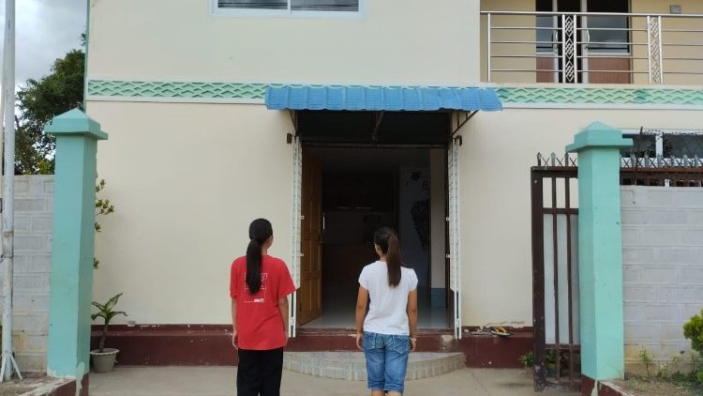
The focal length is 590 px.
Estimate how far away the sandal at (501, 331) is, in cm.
619.9
